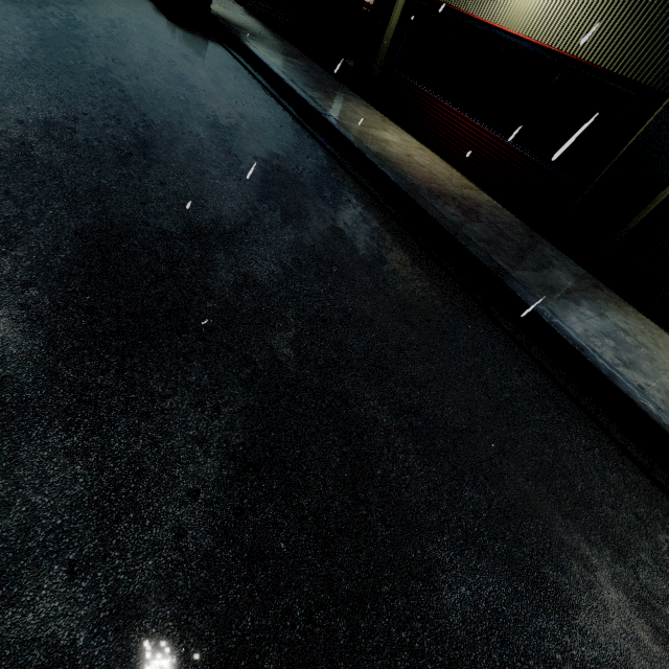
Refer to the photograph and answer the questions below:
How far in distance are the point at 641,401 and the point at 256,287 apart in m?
4.04

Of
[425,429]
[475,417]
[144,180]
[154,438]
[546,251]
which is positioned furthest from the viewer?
[546,251]

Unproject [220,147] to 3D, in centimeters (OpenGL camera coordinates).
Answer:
(-161, 263, -471)

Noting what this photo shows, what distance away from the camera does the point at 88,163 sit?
11.1ft

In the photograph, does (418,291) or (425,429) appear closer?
(425,429)

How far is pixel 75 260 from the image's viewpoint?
8.21 feet

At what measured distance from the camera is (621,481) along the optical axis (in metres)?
2.97

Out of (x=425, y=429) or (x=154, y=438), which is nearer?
(x=154, y=438)

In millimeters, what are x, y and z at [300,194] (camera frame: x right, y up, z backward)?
(-467, 1920, -4602)

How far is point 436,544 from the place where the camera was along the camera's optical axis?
6.62ft

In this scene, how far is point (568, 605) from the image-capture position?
2.04m

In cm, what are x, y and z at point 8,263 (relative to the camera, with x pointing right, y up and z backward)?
(-222, 48, -229)

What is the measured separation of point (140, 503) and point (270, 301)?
1760mm

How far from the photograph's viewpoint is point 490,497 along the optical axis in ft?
7.80

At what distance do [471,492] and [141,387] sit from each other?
2.30m

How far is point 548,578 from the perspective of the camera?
212cm

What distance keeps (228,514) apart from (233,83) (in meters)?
8.43

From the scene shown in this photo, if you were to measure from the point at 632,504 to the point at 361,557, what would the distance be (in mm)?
2588

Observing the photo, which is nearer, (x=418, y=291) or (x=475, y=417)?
(x=475, y=417)

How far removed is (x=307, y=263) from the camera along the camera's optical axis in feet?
11.6

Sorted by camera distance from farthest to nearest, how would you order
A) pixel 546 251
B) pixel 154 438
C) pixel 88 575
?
pixel 546 251
pixel 154 438
pixel 88 575

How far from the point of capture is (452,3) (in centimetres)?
773

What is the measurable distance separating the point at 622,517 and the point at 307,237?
12.7 ft
